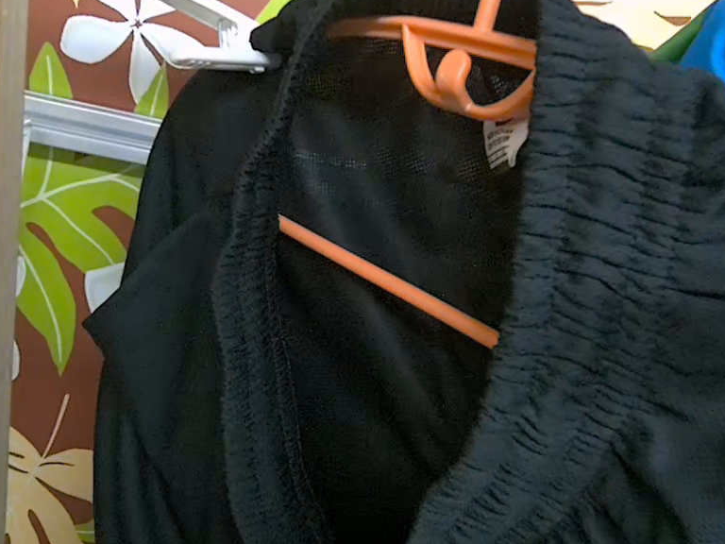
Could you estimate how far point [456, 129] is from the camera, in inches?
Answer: Roughly 9.9in
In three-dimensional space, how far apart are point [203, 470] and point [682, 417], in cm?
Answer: Roughly 23.0cm
